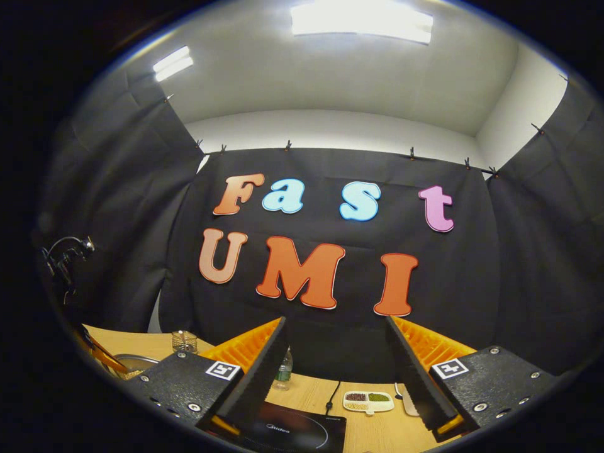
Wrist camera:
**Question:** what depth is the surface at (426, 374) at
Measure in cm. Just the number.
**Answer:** 5.5

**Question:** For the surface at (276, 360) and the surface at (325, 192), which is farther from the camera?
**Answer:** surface at (325, 192)

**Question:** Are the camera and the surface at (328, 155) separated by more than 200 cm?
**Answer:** No

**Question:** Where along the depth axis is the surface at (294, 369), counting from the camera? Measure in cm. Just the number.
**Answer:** 66.7

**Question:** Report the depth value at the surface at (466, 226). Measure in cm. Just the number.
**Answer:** 69.5

